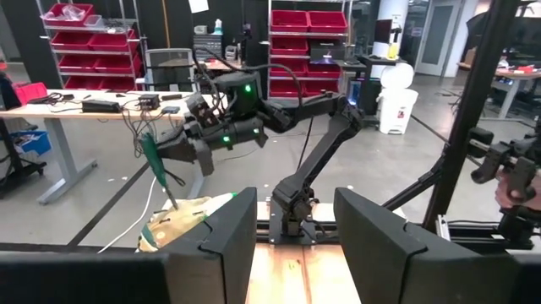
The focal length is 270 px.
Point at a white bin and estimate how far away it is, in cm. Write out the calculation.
Pixel: (397, 98)
Edge pixels: (398, 89), (398, 133)
Size in pixels = 133 − 89 = 44 px
Actual size ≈ 60.2 cm
Depth = focal length × actual size ÷ size in pixels = 270 × 60.2 ÷ 44 = 369.4 cm
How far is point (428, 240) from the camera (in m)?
0.063
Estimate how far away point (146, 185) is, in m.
2.529
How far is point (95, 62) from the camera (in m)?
3.858
